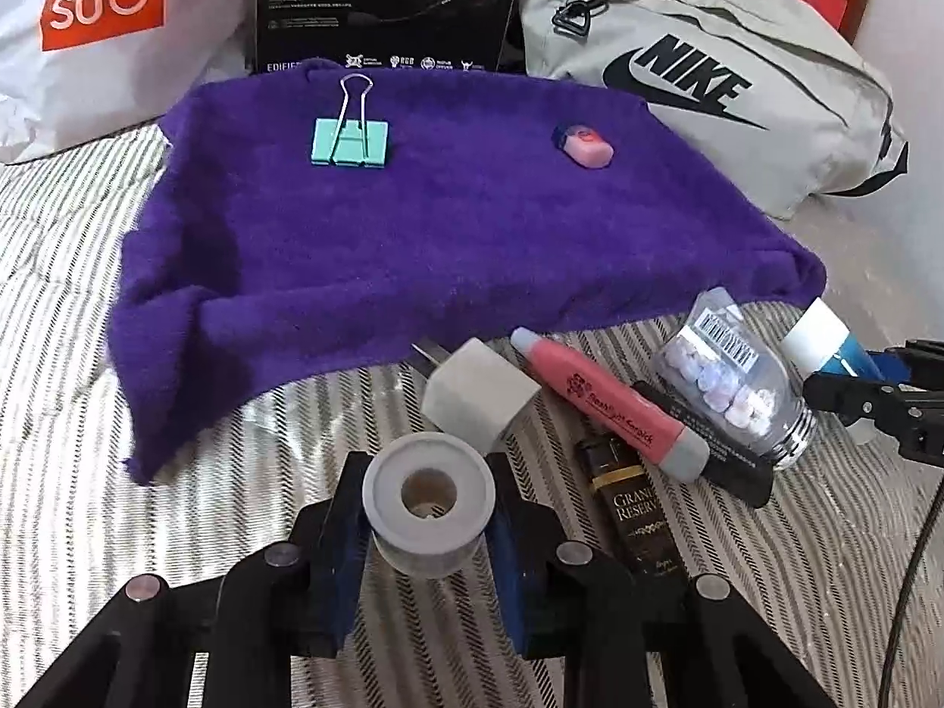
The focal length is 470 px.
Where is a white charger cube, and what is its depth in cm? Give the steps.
Position in the image: (479, 396)
Edges: (437, 367), (510, 423)
Size in pixels = √((510 - 437)² + (423 - 367)²) = 92 px
Real size ≈ 2.8 cm
Distance = focal length · real size / size in pixels = 470 · 2.8 / 92 = 14.3 cm
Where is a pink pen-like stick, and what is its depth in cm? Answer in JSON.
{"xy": [614, 410], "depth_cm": 15.3}
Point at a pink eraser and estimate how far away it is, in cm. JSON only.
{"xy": [586, 148], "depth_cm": 27.4}
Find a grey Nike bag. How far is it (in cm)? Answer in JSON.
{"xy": [706, 80], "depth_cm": 27.9}
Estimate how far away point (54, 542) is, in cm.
11.0
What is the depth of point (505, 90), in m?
0.298
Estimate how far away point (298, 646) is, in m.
0.065
